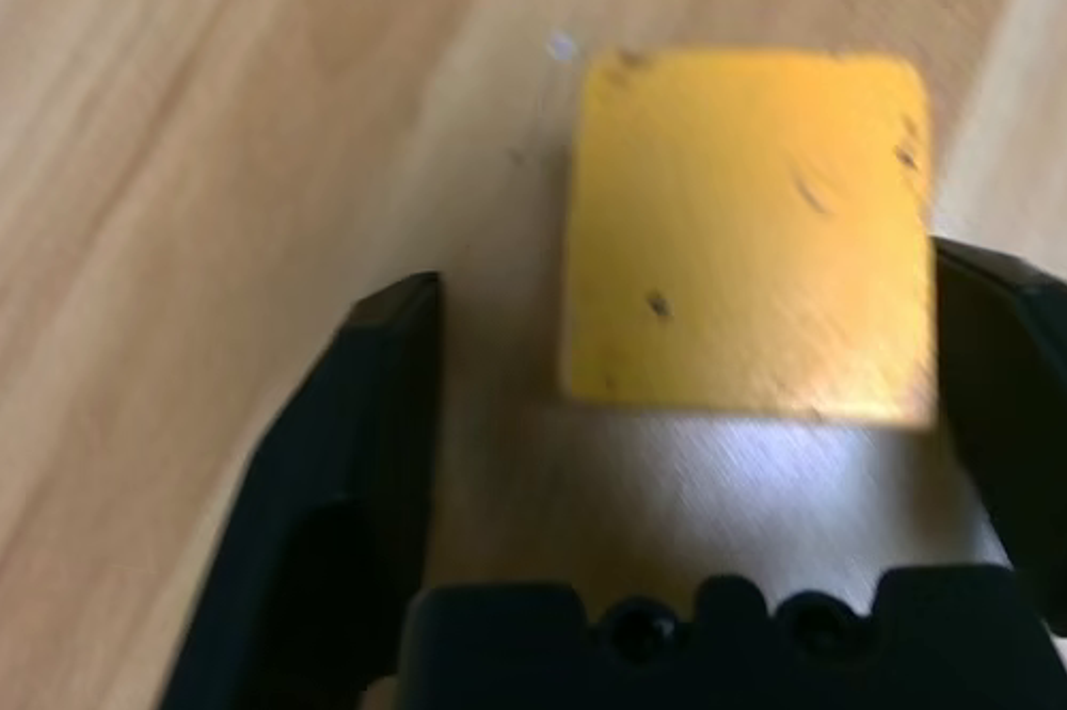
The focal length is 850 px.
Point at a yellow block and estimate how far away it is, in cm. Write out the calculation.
Location: (750, 273)
Endpoints: (567, 223), (927, 242)
Size in pixels = √((927 - 567)² + (242 - 223)²) = 361 px
Actual size ≈ 4.3 cm
Distance from the camera = focal length × actual size / size in pixels = 850 × 4.3 / 361 = 10.1 cm
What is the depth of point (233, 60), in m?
0.158
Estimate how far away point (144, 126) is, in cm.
15.6
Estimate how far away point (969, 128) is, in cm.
14.6
